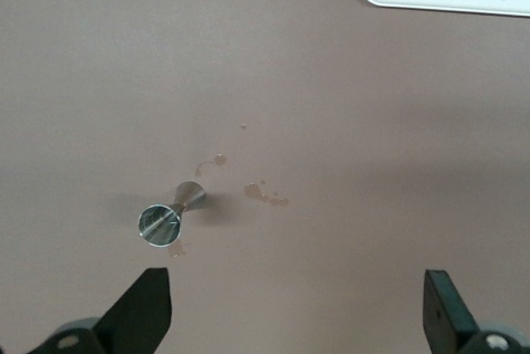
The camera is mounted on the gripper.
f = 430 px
Q1. Looking at this frame, should the TCP go left to align with the small metal jigger at (160, 221)? Answer yes or no.
A1. yes

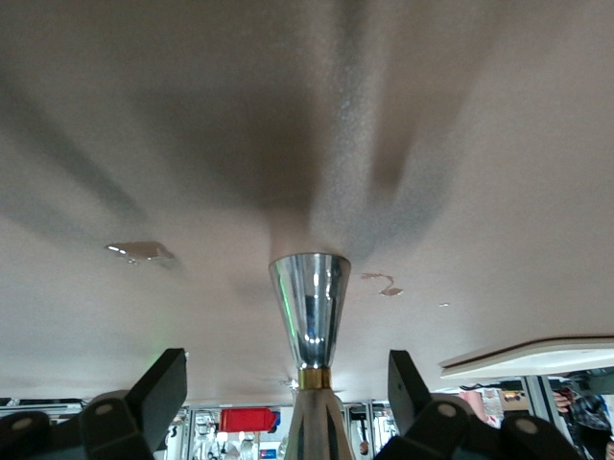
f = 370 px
Q2. Looking at this frame, should the TCP go left to align with the small metal jigger? Answer yes or no.
A2. no

